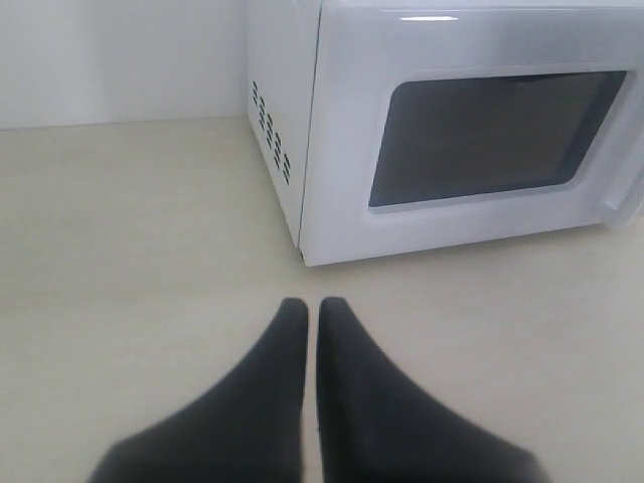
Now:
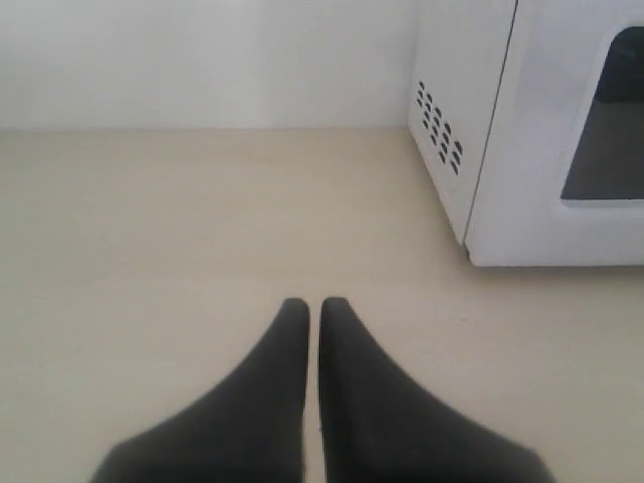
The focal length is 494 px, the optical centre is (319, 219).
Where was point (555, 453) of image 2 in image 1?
hidden
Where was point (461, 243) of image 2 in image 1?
[296, 245]
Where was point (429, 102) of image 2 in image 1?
[262, 105]
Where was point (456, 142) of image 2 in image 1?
[285, 154]
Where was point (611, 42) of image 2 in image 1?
[392, 93]
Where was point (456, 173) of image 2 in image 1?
[287, 183]
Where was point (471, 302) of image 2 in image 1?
[305, 298]
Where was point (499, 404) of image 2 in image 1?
hidden
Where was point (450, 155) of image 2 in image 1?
[282, 164]
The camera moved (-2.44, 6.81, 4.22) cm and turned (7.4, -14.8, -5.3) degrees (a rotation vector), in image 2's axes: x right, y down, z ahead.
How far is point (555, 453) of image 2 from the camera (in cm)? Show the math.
In image 1: hidden, so can't triangulate
Depth by eye ≈ 27.7 cm
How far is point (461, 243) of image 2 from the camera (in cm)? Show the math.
In image 1: (296, 245)
Lens distortion: small
Corrected for the turn = (296, 245) rotated by (-7.4, 14.8, 5.3) degrees = (420, 315)
Shift in y = 315 − 243 = 72 px
Pixels from centre = 315 − 219 = 96 px
Depth = (focal length × move down − pixels from centre × move ahead) / shift = (494 × 6.81 − 96 × 4.22) / 72 = (3364.14 − 405.12) / 72 = 2959.02 / 72 = 41.1 cm
